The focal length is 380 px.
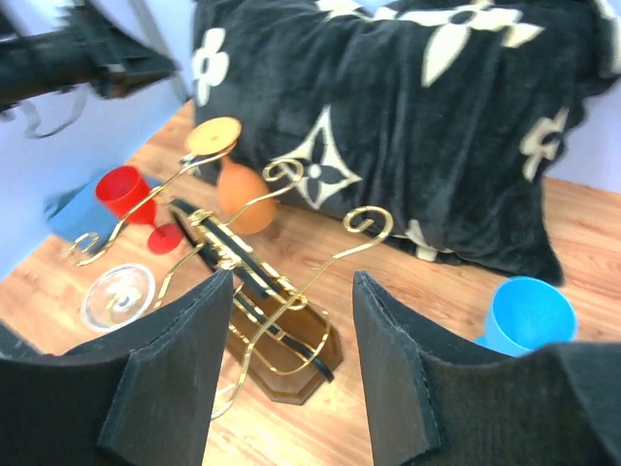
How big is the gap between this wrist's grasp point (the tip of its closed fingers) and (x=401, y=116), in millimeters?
373

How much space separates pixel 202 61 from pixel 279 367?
1.640 ft

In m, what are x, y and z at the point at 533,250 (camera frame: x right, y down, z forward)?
(0.344, 0.031, 0.570)

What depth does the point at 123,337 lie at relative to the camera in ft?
0.27

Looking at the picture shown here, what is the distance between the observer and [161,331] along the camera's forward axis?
0.09 meters

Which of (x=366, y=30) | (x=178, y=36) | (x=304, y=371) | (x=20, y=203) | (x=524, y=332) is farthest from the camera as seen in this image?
(x=178, y=36)

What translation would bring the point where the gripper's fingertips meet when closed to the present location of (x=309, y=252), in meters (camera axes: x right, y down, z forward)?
(0.009, 0.021, 0.535)

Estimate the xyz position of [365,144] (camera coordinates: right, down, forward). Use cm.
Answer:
(7.6, -11.3, 49.4)

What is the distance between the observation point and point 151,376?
0.07 meters

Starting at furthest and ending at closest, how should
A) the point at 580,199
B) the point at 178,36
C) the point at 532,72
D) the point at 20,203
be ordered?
1. the point at 178,36
2. the point at 20,203
3. the point at 580,199
4. the point at 532,72

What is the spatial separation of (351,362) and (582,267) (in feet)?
1.28

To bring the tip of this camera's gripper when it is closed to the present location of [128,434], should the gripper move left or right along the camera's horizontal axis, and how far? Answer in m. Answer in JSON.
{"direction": "left", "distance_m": 0.025}

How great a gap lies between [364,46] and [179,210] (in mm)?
316

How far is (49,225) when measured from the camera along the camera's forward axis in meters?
0.83

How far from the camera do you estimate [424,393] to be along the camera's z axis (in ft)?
0.20

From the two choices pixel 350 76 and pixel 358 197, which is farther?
pixel 358 197

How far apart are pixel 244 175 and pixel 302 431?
372 mm

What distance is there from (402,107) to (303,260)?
322 mm

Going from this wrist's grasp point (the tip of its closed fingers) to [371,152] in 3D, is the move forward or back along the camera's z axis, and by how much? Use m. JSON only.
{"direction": "forward", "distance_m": 0.346}

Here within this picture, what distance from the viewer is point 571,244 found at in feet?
1.99

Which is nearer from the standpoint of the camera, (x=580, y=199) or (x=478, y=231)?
(x=478, y=231)

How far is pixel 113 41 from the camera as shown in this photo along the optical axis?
432 millimetres

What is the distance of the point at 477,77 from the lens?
16.99 inches

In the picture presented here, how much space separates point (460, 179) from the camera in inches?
18.47

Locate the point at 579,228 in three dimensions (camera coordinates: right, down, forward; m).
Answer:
(0.452, -0.003, 0.620)

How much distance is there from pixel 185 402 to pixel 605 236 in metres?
0.72
